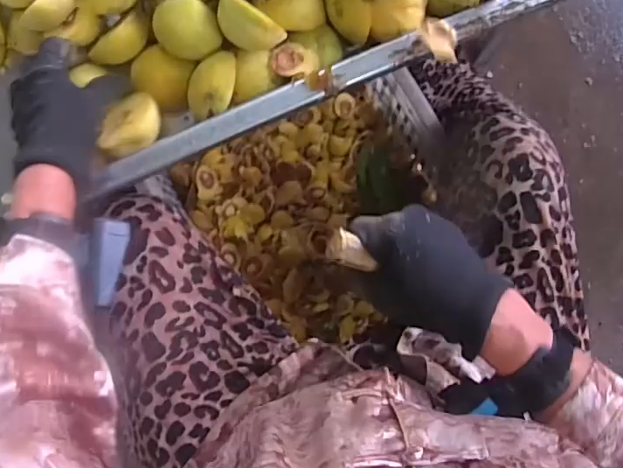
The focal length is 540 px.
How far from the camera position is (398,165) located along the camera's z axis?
28.88 inches

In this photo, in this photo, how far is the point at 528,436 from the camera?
11.43 inches

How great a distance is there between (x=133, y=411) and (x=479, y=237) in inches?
14.08

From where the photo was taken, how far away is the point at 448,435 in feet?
0.908

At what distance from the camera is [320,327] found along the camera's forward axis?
0.695 meters

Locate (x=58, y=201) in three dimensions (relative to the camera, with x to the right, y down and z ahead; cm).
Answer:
(-18.3, -2.4, 36.0)

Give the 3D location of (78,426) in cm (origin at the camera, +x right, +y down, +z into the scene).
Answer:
(-14.7, 13.0, 31.5)

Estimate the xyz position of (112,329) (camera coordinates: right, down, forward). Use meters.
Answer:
(-0.177, 0.089, 0.459)

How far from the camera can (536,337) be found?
341mm

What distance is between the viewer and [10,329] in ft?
0.965

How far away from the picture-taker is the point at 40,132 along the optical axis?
0.375m

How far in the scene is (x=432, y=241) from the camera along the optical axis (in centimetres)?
36.7

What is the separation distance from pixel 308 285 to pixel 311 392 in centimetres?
35.1

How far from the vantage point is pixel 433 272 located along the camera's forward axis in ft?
1.179
